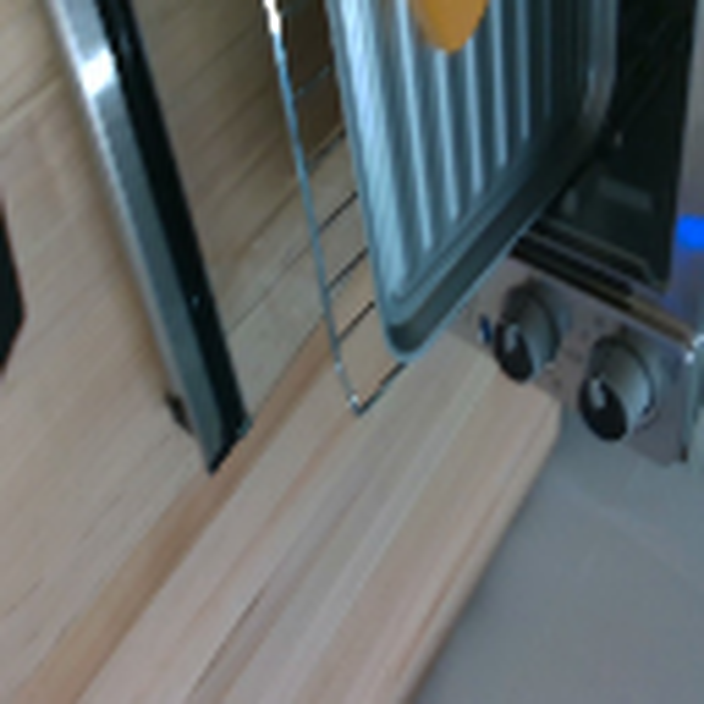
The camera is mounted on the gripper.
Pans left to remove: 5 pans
- distance from camera to the surface at (189, 310), in centimetres? Leave out the unit.
= 35.2
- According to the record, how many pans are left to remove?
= 5 pans.
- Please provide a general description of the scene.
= A metal appliance with two knobs stands open, with a ribbed grey pan and a wire rack extending from it. A pale wooden board lies beneath them on a grey surface, and part of an orange-yellow object is visible over the pan.
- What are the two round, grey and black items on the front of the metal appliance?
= Control knobs.
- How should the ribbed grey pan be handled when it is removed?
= Grip it firmly by the rim and keep it level, treating it as potentially hot.
